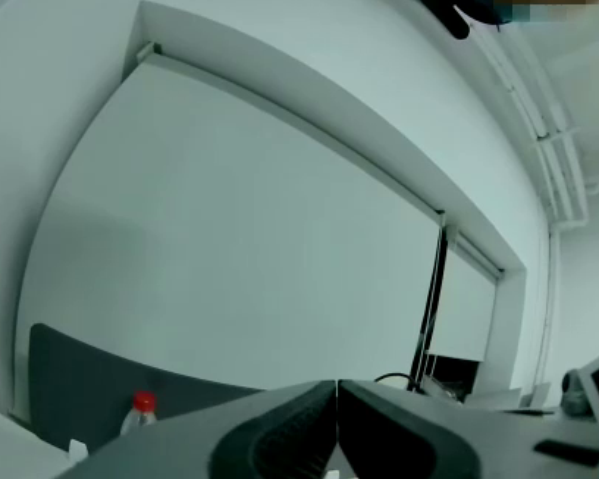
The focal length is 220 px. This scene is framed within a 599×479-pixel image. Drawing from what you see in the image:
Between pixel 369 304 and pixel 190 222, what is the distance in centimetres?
55.7

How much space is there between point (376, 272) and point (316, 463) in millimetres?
655

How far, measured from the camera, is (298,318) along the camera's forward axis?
56.6 cm

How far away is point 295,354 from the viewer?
0.545 meters

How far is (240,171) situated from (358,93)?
1.305 feet

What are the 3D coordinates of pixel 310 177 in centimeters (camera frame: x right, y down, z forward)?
(3.0, -18.3, 64.3)

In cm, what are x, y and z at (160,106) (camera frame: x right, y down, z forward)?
(-37.4, -35.8, 51.9)

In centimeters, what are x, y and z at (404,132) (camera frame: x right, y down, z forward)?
(31.7, -34.3, 62.1)

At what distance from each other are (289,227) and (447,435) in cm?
56.8

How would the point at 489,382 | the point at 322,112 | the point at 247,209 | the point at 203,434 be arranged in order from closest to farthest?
1. the point at 203,434
2. the point at 247,209
3. the point at 322,112
4. the point at 489,382

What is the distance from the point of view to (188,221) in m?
0.510

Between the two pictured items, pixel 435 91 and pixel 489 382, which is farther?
pixel 489 382

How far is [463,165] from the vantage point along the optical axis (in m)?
0.752

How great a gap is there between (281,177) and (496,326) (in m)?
1.537

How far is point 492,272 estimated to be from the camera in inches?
42.75

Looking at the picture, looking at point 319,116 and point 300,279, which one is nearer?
point 300,279

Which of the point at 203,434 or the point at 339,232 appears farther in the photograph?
the point at 339,232

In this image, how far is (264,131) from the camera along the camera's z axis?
61.3 cm

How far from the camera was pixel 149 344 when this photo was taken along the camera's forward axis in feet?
1.414

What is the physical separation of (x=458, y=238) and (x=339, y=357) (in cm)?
84.9

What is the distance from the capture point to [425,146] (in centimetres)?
65.4

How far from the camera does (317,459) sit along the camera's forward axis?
7.2 cm

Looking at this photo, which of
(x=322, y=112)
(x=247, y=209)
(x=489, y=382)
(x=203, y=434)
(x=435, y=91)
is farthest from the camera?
(x=489, y=382)
